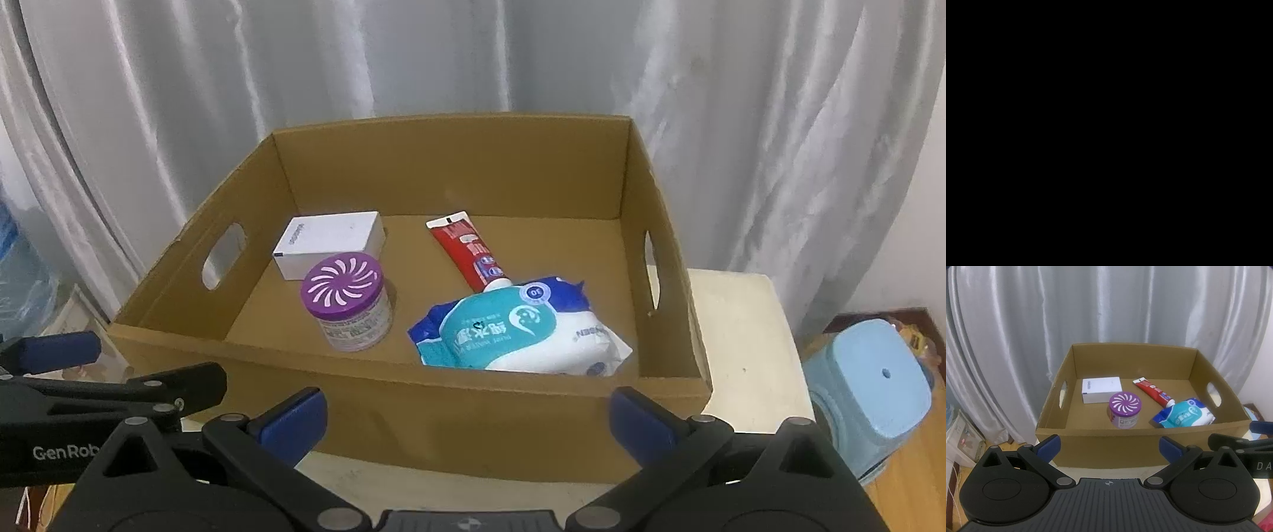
point (1055, 412)/the cardboard box at (1109, 444) closer to camera ... The cardboard box at (1109, 444).
distance from camera to the white carton at (1101, 390) ... 33 centimetres.
the red toothpaste tube at (1153, 392) camera depth ... 35 centimetres.
